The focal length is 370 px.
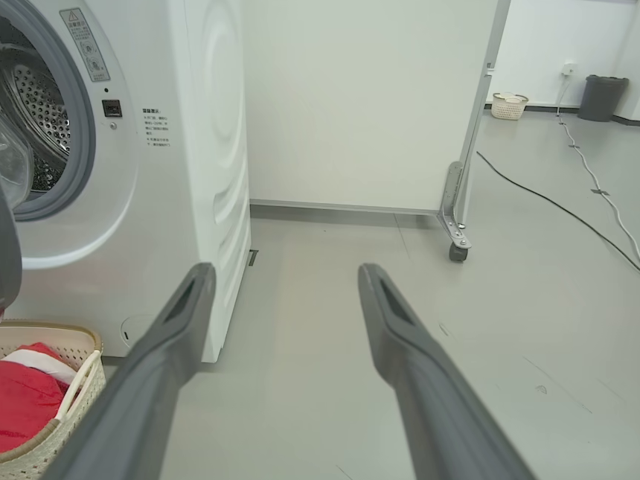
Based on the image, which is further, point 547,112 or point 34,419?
point 547,112

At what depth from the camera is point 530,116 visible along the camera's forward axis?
2.76m

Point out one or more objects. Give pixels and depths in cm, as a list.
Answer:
- washing machine (153, 196): 45.7 cm

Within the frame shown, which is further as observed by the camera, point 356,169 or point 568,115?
point 568,115

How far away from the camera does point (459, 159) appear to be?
3.478 feet

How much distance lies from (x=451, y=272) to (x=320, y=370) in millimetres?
505

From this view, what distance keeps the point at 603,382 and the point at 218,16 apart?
0.93 m

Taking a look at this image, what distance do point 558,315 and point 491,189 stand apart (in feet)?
2.54

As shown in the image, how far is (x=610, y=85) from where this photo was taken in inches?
101.86

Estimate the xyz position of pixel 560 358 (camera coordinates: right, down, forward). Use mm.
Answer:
(471, 235, 762)

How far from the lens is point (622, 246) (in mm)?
1196

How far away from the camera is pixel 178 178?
0.45 metres

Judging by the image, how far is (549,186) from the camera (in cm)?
160.3

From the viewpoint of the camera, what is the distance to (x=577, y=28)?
2608 millimetres

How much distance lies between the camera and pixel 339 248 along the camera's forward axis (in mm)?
1073

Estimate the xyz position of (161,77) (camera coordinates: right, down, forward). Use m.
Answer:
(-0.173, -0.178, 0.392)

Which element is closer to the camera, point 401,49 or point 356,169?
point 401,49

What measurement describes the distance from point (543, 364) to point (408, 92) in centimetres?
67.7
